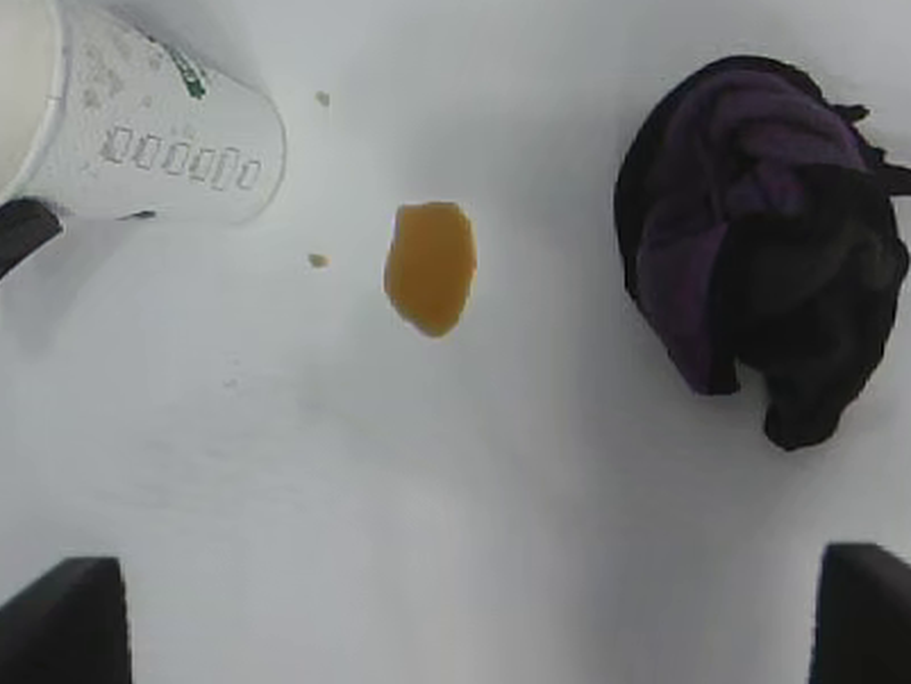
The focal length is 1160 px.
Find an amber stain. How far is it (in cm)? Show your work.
Pixel: (432, 248)
Opposite edges: (418, 327), (443, 202)
Apparent size = √((443 − 418)² + (327 − 202)²) = 127 px
Real size ≈ 4.6 cm
Depth = focal length × real size ÷ apparent size = 1160 × 4.6 ÷ 127 = 42.0 cm
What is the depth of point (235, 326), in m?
0.469
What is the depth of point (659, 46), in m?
0.378
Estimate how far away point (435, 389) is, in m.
0.412
